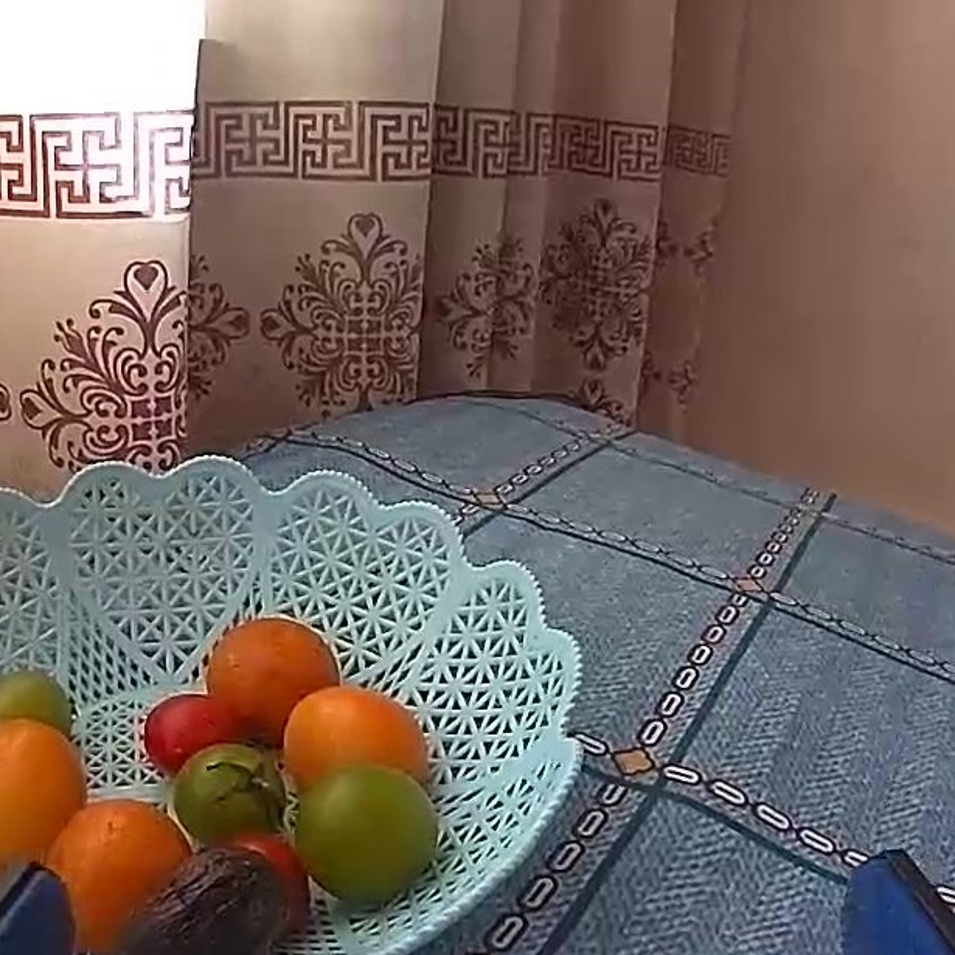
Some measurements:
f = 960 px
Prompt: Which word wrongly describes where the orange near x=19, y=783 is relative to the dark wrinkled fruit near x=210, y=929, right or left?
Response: Right.

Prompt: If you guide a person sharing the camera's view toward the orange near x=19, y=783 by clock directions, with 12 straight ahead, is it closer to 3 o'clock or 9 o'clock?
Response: 9 o'clock.

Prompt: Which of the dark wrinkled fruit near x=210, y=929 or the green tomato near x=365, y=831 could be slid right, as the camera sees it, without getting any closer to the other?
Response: The green tomato.

